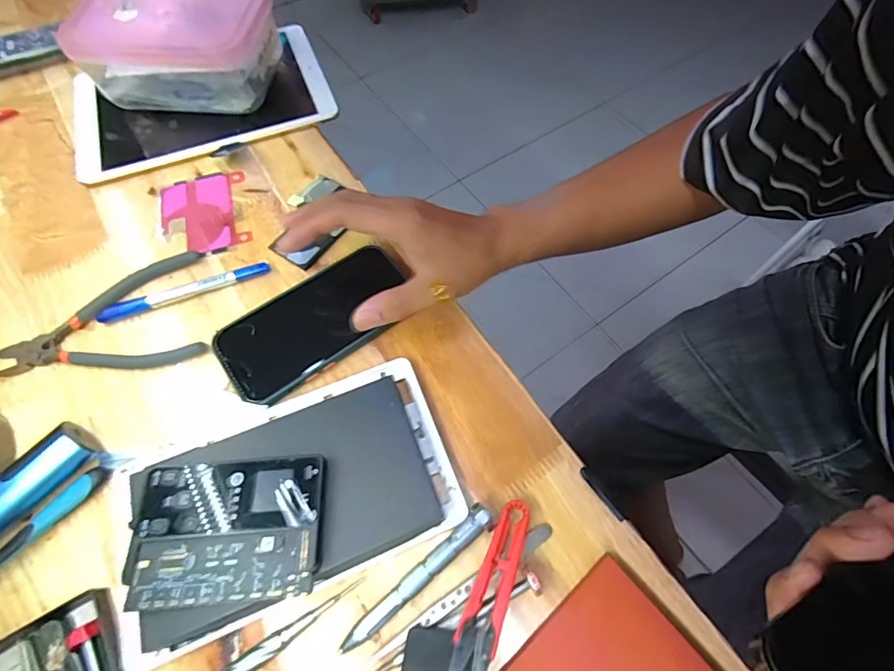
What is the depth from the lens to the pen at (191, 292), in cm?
38.2
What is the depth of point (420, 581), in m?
0.27
